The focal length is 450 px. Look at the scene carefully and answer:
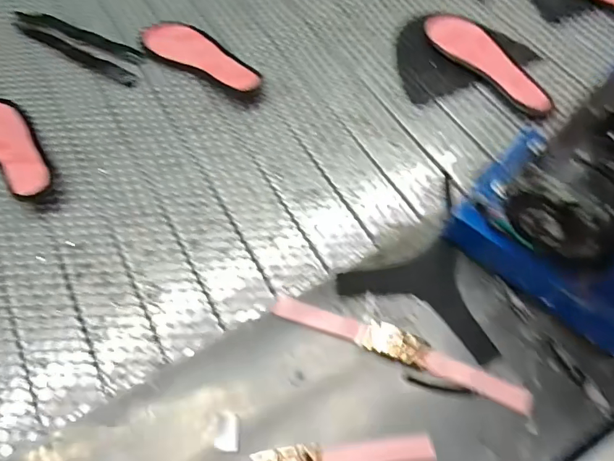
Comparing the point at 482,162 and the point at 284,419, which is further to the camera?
the point at 482,162

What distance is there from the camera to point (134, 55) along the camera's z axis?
2.237 feet

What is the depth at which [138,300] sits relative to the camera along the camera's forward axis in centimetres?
50.8

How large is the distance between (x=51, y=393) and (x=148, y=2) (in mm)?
604

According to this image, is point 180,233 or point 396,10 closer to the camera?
point 180,233

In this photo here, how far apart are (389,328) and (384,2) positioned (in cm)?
53.9

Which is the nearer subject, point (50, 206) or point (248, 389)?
point (248, 389)

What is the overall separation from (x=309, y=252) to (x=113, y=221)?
0.242 metres

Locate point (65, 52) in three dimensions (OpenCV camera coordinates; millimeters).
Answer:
(-372, -274, 699)

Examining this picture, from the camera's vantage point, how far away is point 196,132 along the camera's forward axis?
2.023 feet

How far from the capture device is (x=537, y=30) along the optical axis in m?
0.692

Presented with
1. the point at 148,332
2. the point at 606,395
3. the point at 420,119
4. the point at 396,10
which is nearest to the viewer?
the point at 606,395

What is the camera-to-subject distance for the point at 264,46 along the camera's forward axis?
0.689 m

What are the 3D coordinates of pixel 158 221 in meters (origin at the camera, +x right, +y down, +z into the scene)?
(-0.180, -0.011, 0.551)

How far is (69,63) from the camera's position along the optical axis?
0.687 meters

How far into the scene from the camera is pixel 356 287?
1.540ft

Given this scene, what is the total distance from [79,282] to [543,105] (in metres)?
0.624

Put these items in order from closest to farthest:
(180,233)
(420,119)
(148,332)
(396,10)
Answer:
(148,332), (180,233), (420,119), (396,10)

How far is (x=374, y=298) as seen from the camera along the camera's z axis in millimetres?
468

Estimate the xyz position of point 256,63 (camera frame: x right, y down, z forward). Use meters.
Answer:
(-0.076, -0.248, 0.674)

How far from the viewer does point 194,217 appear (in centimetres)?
55.5

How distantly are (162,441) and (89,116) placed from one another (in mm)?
451

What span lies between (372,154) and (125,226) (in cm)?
32.2
